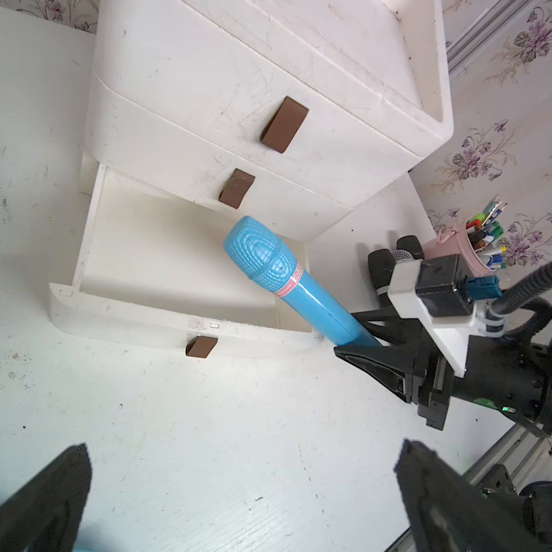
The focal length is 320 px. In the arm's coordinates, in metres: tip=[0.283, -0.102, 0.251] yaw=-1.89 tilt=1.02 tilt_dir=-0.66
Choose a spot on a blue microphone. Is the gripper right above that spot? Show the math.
Blue microphone: pixel (289, 280)
Spot straight below the gripper: (121, 452)
Error right in the image ≈ 0.095 m
Error up in the image ≈ 0.121 m
Image right, in the arm's axes = (cos(yaw), sin(yaw)) = (cos(-1.89), sin(-1.89)) = (-0.314, -0.949)
Image up, in the arm's axes = (-sin(yaw), cos(yaw)) = (0.949, -0.314)
Move = error right × image right + error up × image up = 0.095 × (-0.314, -0.949) + 0.121 × (0.949, -0.314) = (0.085, -0.128) m
Target = tip + move = (0.283, -0.102) + (0.085, -0.128) = (0.368, -0.230) m
Distance to move = √(0.085² + (-0.128)²) = 0.154 m
Lined up (within 0.02 m)? 0.154 ≥ 0.02, so no
